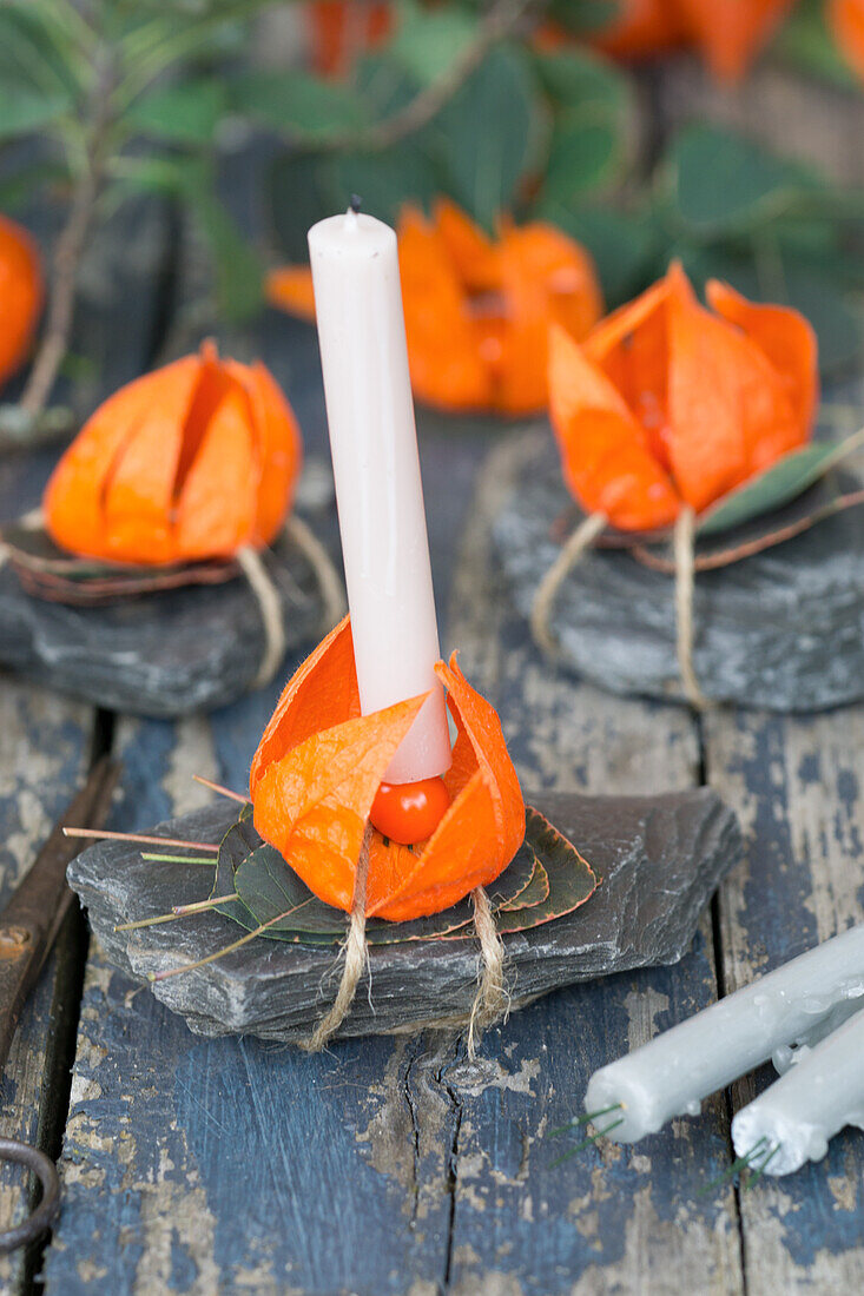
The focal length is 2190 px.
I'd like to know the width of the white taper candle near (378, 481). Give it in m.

0.011 meters

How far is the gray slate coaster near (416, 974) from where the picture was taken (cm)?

33.0 centimeters

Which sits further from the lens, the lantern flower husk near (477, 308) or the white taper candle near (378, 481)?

the lantern flower husk

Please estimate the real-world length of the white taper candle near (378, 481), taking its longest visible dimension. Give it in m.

0.080 meters

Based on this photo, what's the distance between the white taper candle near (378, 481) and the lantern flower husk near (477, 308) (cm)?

21.7 centimeters

